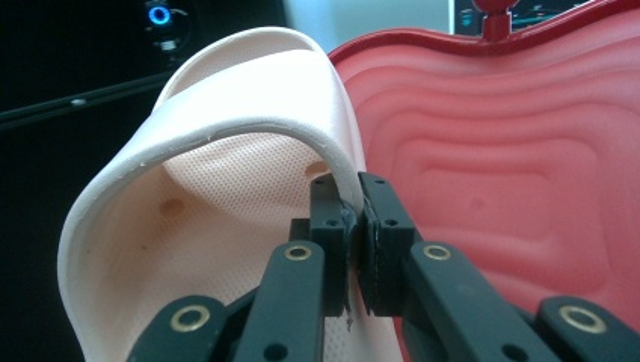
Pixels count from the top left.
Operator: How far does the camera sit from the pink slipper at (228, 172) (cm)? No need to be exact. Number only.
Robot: 17
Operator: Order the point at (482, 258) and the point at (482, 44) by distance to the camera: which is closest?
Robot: point at (482, 258)
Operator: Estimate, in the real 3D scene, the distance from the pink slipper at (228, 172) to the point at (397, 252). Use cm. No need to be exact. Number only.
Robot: 12
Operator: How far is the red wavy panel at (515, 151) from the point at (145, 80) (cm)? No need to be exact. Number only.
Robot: 124
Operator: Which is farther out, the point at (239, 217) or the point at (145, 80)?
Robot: point at (145, 80)
